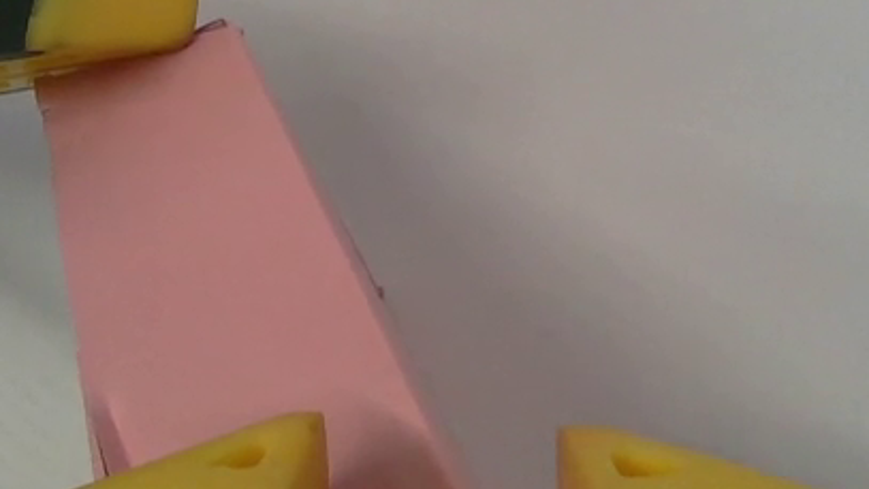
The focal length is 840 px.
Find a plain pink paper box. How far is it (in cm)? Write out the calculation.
Position in the image: (225, 304)
Endpoints: (98, 452), (380, 319)
Size in pixels = √((380 - 98)² + (452 - 319)²) = 312 px
True size ≈ 4.4 cm
Distance from the camera = focal length · true size / size in pixels = 840 · 4.4 / 312 = 11.8 cm
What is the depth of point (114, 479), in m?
0.07
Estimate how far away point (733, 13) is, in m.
0.26
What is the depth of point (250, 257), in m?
0.14
